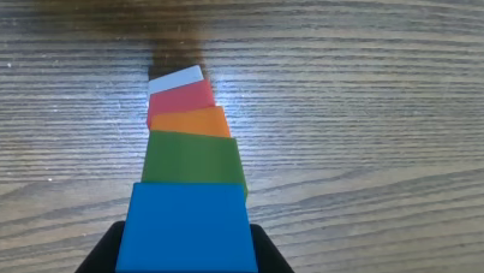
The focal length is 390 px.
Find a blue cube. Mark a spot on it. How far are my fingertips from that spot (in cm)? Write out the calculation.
Where the fingertips would meet: at (185, 245), depth ≈ 9.9 cm
Blue cube: at (187, 269), depth ≈ 6.9 cm
Ahead = object depth - fingertip depth = 6.9 - 9.9 = -3.0 cm
Right of the fingertips ≈ 0.0 cm
Down from the fingertips ≈ -0.5 cm
Straight-line distance = √(ahead² + right² + down²) = √((-3.0)² + 0.0² + (-0.5)²) = 3.0 cm
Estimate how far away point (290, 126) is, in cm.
20.4
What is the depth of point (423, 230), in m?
0.238
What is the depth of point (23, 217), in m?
0.221
